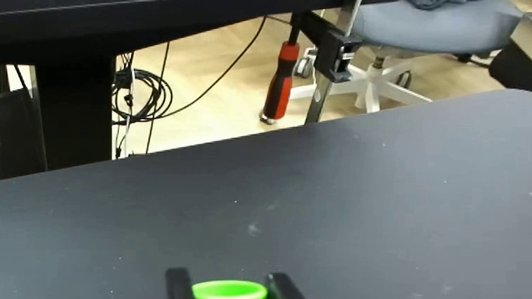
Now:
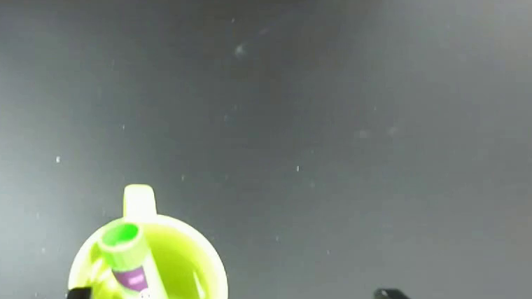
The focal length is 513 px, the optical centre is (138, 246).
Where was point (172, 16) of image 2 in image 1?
[174, 206]
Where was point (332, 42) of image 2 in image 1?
[345, 209]
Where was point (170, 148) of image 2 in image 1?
out of view
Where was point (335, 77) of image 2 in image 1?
[363, 242]
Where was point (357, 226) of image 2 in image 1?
out of view
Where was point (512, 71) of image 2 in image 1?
[529, 213]
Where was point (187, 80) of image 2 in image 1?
[210, 267]
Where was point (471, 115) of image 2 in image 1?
[517, 260]
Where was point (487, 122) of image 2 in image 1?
out of view
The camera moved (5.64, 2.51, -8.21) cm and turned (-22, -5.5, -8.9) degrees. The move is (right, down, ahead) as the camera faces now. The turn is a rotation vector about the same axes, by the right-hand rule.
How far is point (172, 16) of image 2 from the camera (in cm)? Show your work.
In image 1: (174, 206)
Lens distortion: small
Without the rotation = (174, 206) rotated by (22, 5.5, 8.9) degrees = (255, 1)
Disparity in x = 255 - 172 = 83 px
Pixels from centre = 255 - 138 = 117 px
Depth = (focal length · move right - pixels from centre · move ahead) / disparity = (513 · 5.64 - 117 · (-8.21)) / 83 = (2893.32 - (-960.57)) / 83 = 3853.89 / 83 = 46.4 cm
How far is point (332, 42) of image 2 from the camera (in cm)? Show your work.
In image 1: (345, 209)
Lens distortion: small
Without the rotation = (345, 209) rotated by (22, 5.5, 8.9) degrees = (450, 32)
Disparity in x = 450 - 332 = 118 px
Pixels from centre = 450 - 138 = 312 px
Depth = (focal length · move right - pixels from centre · move ahead) / disparity = (513 · 5.64 - 312 · (-8.21)) / 118 = (2893.32 - (-2561.52)) / 118 = 5454.84 / 118 = 46.2 cm
